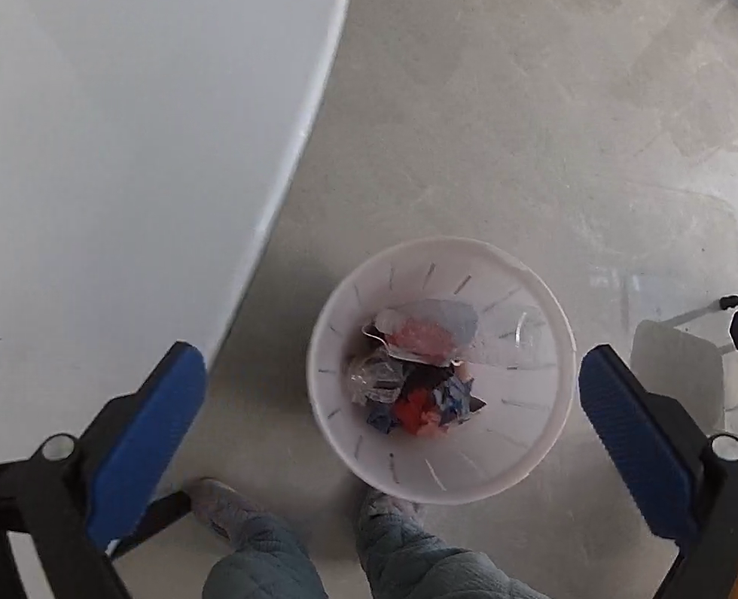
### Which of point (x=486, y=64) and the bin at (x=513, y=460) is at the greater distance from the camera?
point (x=486, y=64)

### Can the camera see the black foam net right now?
No

